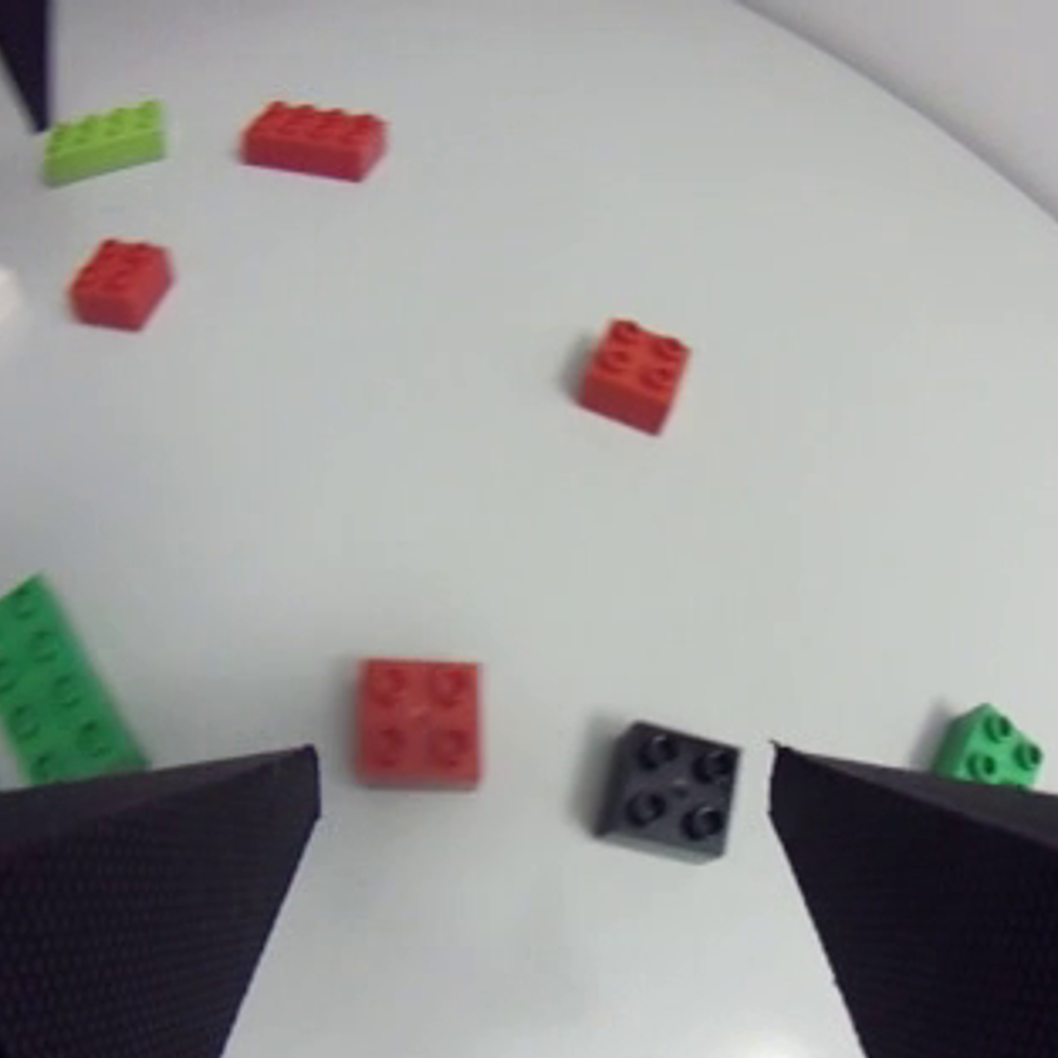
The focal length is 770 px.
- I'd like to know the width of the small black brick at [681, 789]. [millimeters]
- 34 mm.
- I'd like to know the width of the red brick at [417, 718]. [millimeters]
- 32 mm.
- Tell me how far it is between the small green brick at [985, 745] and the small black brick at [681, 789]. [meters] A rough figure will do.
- 0.11 m.
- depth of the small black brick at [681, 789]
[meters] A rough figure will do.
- 0.19 m.
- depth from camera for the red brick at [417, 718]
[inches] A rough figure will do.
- 7 in.
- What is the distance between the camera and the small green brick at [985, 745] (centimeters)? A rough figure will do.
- 21 cm.
